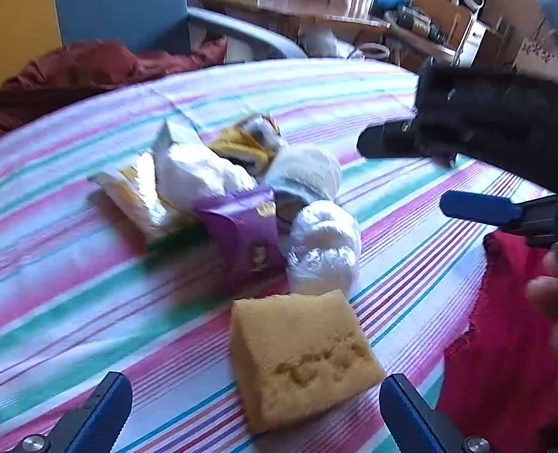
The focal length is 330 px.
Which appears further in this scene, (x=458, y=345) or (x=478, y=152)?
(x=458, y=345)

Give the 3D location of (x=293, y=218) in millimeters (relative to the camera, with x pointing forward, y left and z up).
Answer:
(218, -9, 6)

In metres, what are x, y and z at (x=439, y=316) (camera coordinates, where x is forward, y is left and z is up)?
(0.213, -0.119, -0.061)

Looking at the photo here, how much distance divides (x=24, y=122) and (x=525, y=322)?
647mm

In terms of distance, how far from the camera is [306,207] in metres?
0.215

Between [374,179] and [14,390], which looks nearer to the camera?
[14,390]

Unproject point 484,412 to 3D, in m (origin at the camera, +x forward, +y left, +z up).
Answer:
(0.153, -0.136, -0.111)

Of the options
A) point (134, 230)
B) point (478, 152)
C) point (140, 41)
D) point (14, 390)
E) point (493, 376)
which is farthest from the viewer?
point (140, 41)

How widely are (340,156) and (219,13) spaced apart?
1.009 metres

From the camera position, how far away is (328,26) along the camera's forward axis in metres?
0.891

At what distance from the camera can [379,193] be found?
0.302 metres

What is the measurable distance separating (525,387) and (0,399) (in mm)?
349

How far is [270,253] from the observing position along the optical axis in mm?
198

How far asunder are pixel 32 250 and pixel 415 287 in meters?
0.291

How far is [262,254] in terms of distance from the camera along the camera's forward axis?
194 mm

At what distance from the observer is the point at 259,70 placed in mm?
470

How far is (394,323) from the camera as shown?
204 millimetres

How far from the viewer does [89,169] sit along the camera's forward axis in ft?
0.868

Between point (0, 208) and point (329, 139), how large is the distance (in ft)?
1.122

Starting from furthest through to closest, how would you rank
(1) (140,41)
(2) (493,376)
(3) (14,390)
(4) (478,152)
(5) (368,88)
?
(1) (140,41) → (5) (368,88) → (2) (493,376) → (3) (14,390) → (4) (478,152)

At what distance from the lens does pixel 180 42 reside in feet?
2.803

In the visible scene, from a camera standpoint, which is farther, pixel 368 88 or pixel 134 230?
pixel 368 88

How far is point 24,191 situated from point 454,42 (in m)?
2.176
